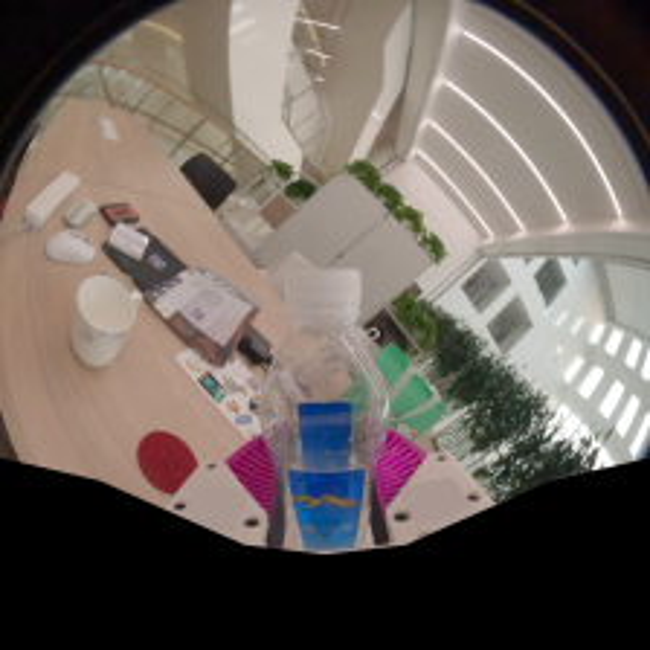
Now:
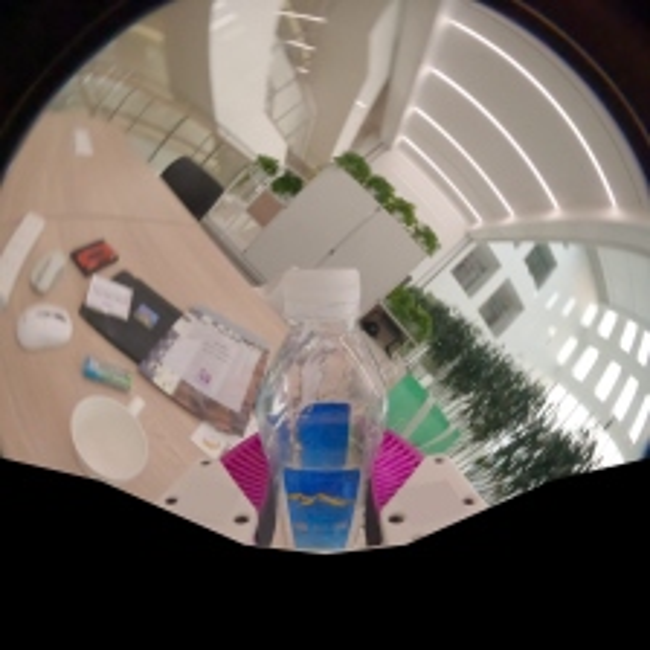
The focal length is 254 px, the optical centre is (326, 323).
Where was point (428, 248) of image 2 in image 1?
[434, 256]
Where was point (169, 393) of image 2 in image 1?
[165, 317]
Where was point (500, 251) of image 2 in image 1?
[511, 267]
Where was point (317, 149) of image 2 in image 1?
[333, 158]
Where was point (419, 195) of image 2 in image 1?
[431, 208]
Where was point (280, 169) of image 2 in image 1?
[294, 175]
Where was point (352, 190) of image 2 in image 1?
[362, 196]
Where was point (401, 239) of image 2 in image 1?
[409, 247]
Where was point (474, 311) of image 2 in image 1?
[482, 327]
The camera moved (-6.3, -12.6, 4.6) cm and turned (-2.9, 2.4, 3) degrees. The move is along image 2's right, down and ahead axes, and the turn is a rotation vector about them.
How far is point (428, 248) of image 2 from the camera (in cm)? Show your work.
Same point in image 1: (434, 256)
Lens distortion: too large to triangulate
Estimated depth: about 272.6 cm
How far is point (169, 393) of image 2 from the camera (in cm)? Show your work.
Same point in image 1: (165, 317)
Lens distortion: too large to triangulate
Estimated depth: about 33.7 cm
